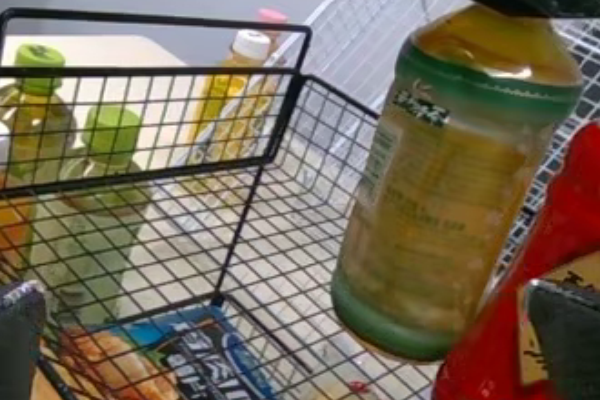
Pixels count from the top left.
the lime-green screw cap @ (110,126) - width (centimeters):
3.0
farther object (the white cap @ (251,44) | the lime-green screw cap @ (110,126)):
white cap
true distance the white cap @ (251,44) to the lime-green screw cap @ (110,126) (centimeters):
25.0
